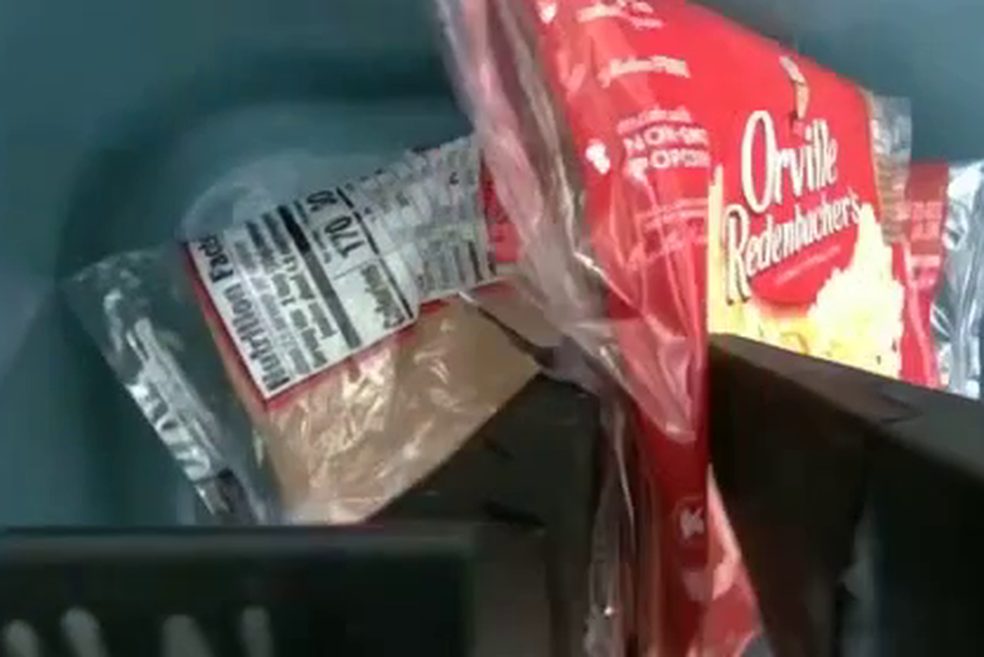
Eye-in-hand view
- In a straight line, how far is the red popcorn bag at [763, 213] from the fingertips? A rough figure will do.
- The red popcorn bag at [763, 213] sits 30 millimeters from the gripper's fingertips.
